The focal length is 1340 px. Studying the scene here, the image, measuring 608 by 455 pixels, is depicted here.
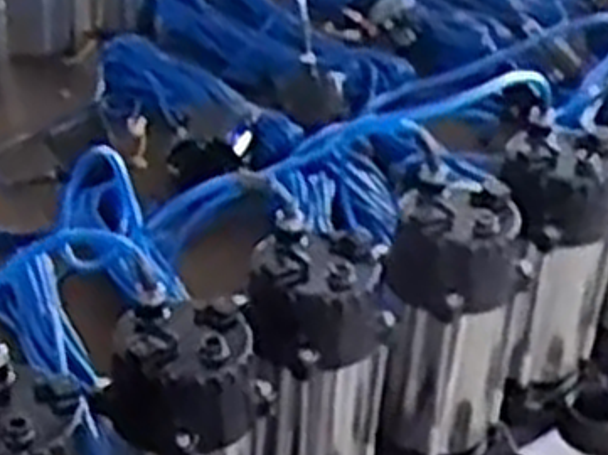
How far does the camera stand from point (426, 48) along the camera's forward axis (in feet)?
6.248

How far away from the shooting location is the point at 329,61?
1655mm

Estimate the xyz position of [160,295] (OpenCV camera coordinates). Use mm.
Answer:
(-92, 44, 860)

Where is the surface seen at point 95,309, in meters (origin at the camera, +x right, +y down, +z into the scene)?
(-0.193, 0.075, 1.225)

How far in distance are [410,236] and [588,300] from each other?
22.9 cm

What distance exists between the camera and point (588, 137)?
1087 millimetres

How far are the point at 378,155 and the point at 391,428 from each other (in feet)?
1.528

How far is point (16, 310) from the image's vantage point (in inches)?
46.74

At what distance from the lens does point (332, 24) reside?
1.835m

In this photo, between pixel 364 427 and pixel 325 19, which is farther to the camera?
pixel 325 19

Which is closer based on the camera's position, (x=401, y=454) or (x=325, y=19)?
(x=401, y=454)

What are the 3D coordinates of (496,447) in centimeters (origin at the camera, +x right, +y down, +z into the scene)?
(15.5, 17.8, 109.3)

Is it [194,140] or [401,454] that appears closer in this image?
[401,454]

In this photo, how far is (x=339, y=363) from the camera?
0.927 meters

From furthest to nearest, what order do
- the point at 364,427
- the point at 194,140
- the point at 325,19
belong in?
the point at 325,19 > the point at 194,140 > the point at 364,427

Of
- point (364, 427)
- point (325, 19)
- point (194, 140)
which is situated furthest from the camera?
point (325, 19)

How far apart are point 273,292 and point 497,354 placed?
24.1 centimetres

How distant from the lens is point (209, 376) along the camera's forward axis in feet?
2.668

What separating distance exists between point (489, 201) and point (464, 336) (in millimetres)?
103

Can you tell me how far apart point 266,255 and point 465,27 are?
1.004m

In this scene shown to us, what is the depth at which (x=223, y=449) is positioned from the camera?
84.0 centimetres

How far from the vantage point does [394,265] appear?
99.9cm

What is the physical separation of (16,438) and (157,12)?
1.248 metres
